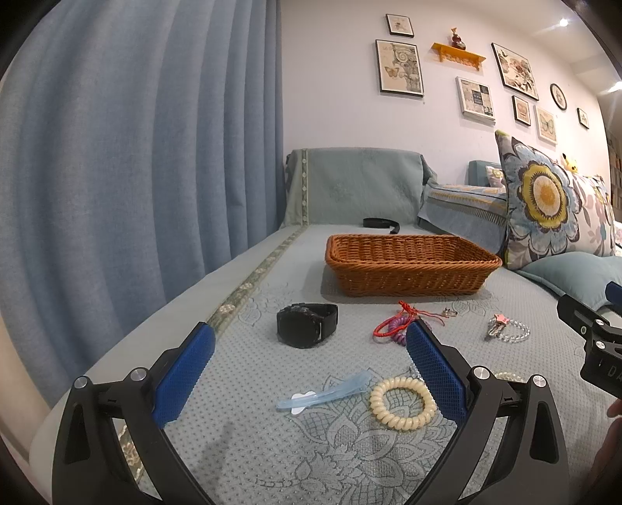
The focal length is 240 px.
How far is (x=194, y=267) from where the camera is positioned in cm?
57.1

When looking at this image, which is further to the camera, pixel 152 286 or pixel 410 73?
pixel 410 73

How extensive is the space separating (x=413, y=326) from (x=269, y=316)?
0.779ft

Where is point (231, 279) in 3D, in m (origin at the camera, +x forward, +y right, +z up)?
(0.467, -0.161, -0.046)

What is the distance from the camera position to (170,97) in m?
0.412

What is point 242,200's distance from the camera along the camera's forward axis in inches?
33.45

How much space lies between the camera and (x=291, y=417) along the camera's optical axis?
15.4 centimetres

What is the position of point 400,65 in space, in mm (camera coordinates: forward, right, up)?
(1144, 608, 1296)

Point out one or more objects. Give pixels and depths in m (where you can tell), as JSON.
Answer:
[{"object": "pale blue hair clip", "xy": [325, 394], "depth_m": 0.174}, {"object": "cream coil hair tie", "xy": [402, 396]}, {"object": "black watch", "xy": [307, 324], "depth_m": 0.237}, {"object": "blue curtain", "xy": [136, 175], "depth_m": 0.359}, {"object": "brown wicker basket", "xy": [408, 268], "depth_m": 0.300}, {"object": "pink star clip", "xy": [501, 319], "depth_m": 0.224}]

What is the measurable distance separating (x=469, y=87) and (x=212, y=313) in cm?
198.0

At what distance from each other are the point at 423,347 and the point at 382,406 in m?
0.102

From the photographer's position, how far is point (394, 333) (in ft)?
0.788

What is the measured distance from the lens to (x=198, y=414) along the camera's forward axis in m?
0.148

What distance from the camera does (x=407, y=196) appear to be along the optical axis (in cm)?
122.6

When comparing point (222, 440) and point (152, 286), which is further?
point (152, 286)

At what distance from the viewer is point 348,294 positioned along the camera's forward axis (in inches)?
14.04

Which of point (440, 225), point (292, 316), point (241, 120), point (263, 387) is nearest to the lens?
point (263, 387)

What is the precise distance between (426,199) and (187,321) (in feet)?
4.122
